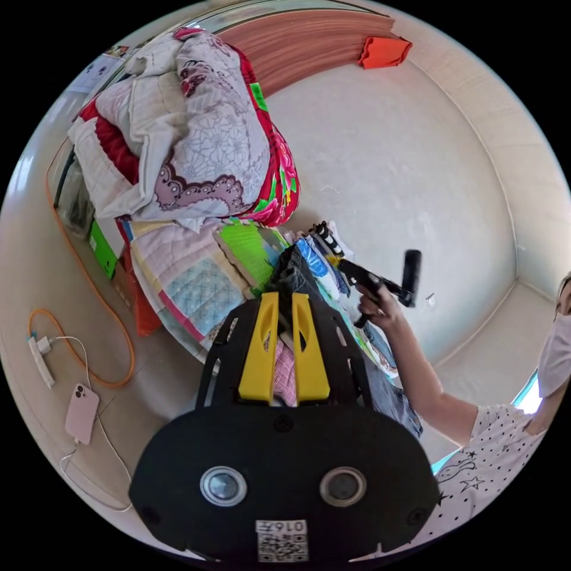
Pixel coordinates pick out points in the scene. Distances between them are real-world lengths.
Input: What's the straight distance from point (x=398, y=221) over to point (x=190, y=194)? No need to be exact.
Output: around 1704 millimeters
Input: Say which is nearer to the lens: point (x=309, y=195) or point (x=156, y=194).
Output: point (x=156, y=194)
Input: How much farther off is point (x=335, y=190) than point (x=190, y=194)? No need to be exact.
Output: around 1021 millimeters
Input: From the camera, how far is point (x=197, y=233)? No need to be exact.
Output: around 425 millimeters
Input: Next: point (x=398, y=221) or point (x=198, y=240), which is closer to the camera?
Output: point (x=198, y=240)
